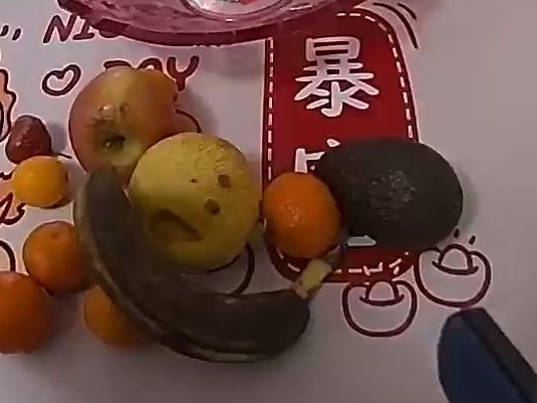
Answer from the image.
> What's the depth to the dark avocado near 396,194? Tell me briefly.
Close to 28.7cm.
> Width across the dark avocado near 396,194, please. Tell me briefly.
6.0cm wide.
